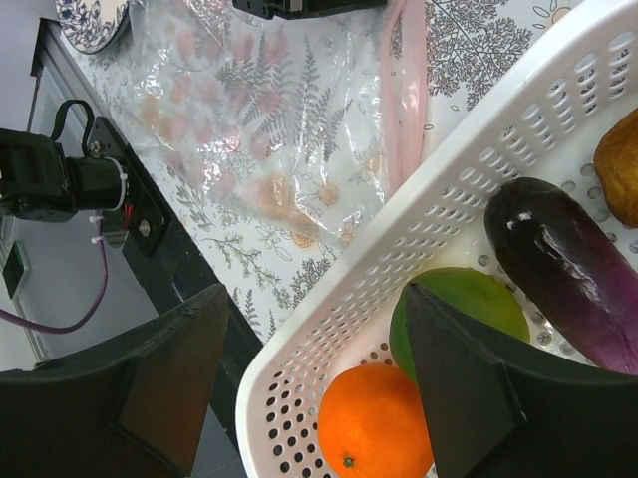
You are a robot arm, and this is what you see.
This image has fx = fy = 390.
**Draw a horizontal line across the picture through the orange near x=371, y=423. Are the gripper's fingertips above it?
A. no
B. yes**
B

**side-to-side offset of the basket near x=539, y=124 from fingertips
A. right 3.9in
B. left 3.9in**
A

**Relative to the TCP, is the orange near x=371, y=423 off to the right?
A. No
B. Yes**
B

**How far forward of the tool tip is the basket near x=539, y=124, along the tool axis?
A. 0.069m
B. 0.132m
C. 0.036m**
A

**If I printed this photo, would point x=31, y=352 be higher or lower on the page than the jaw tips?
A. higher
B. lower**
B

